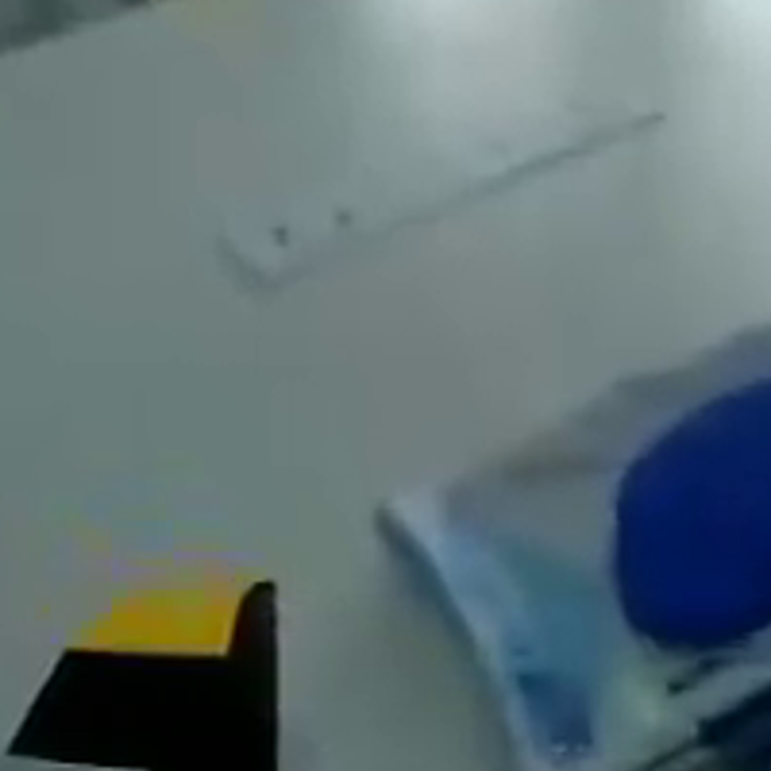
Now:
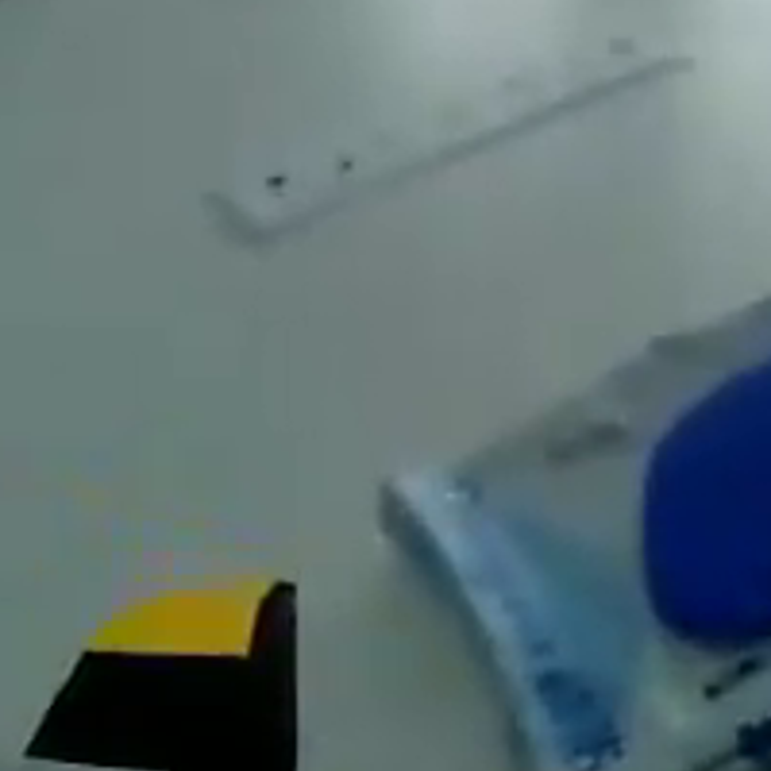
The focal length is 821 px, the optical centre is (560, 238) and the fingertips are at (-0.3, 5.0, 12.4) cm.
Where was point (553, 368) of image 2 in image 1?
[536, 402]
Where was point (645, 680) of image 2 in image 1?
[617, 678]
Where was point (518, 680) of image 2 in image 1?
[500, 679]
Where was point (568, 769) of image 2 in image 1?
[545, 757]
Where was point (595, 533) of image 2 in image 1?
[574, 549]
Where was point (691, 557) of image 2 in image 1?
[660, 569]
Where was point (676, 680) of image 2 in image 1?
[647, 678]
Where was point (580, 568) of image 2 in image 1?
[559, 580]
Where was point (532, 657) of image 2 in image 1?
[513, 659]
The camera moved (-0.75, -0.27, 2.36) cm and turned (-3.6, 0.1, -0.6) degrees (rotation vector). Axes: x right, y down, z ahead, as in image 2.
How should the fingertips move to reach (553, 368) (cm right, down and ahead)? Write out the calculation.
Match in image 1: (536, 402)
Lens distortion: small
Corrected for the turn = (536, 402) rotated by (3.6, -0.1, 0.6) degrees = (533, 349)
Parallax in x = 533 - 553 = -20 px
Pixels from centre = 533 - 560 = -27 px
Depth = (focal length * move right - pixels from centre * move ahead) / parallax = (821 * (-0.75) - (-27) * 2.36) / (-20) = (-615.75 - (-63.72)) / (-20) = -552.03 / (-20) = 27.6 cm
Right of the camera = (x - centre x) * depth / focal length = (553 - 560) * 27.6 / 821 = -0.2 cm
Down from the camera = (y - centre y) * depth / focal length = (368 - 238) * 27.6 / 821 = 4.4 cm
Offset = (right, down, depth) - fingertips = (-0.2, 4.4, 27.6) - (-0.3, 5.0, 12.4) = (0.1, -0.6, 15.2) cm
If I closed now, would that point be between the fingertips? no
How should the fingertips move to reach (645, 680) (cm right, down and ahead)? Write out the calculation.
Match in image 1: (617, 678)
Lens distortion: large, but it has little effect on this depth
Corrected for the turn = (617, 678) rotated by (3.6, -0.1, 0.6) degrees = (610, 614)
Parallax in y = 614 - 680 = -66 px
Pixels from centre = 614 - 238 = 376 px
Depth = (focal length * move down - pixels from centre * move ahead) / parallax = (821 * (-0.27) - 376 * 2.36) / (-66) = (-221.67 - 887.36) / (-66) = -1109.03 / (-66) = 16.8 cm
Right of the camera ~ 1.9 cm
Down from the camera ~ 10.1 cm
Offset = (right, down, depth) - fingertips = (1.9, 10.1, 16.8) - (-0.3, 5.0, 12.4) = (2.2, 5.1, 4.4) cm
If I closed now, would that point be between the fingertips? no
